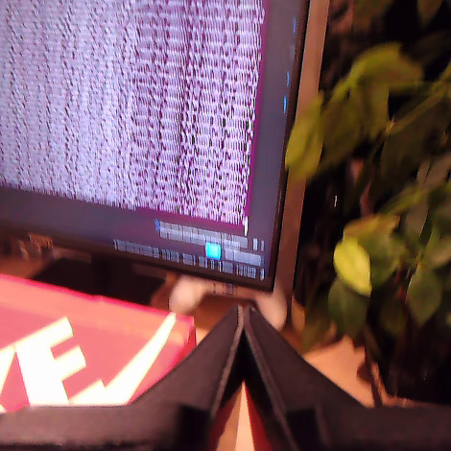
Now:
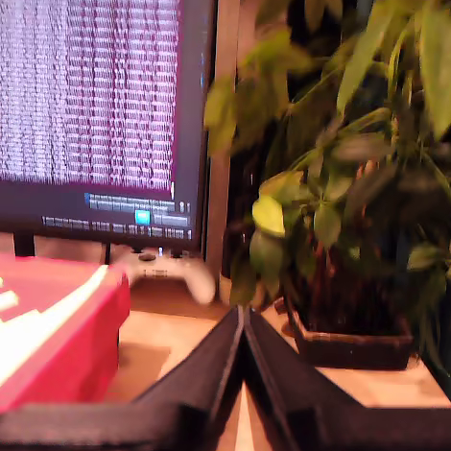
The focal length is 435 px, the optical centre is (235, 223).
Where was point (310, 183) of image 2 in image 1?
[407, 237]
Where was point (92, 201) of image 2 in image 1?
[162, 229]
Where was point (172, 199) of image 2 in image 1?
[245, 234]
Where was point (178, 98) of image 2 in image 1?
[257, 123]
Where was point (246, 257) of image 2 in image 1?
[323, 294]
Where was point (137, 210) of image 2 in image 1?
[208, 243]
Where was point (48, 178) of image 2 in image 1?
[119, 202]
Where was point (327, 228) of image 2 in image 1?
[424, 298]
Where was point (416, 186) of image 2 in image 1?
out of view
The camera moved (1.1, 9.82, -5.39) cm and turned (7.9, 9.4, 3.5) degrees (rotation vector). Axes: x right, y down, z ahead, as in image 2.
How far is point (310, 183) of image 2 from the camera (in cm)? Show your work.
Same point in image 1: (407, 237)
Lens distortion: small
Corrected for the turn = (407, 237) rotated by (-7.9, -9.4, -3.5) degrees = (333, 288)
Parallax in y = 288 − 183 = 105 px
Pixels from centre = 288 − 223 = 65 px
Depth = (focal length × move down − pixels from centre × move ahead) / parallax = (435 × 9.82 − 65 × (-5.39)) / 105 = (4271.7 − (-350.35)) / 105 = 4622.05 / 105 = 44.0 cm
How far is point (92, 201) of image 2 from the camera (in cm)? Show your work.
Same point in image 1: (162, 229)
Lens distortion: small
Corrected for the turn = (162, 229) rotated by (-7.9, -9.4, -3.5) degrees = (87, 298)
Parallax in y = 298 − 201 = 97 px
Pixels from centre = 298 − 223 = 75 px
Depth = (focal length × move down − pixels from centre × move ahead) / parallax = (435 × 9.82 − 75 × (-5.39)) / 97 = (4271.7 − (-404.25)) / 97 = 4675.95 / 97 = 48.2 cm
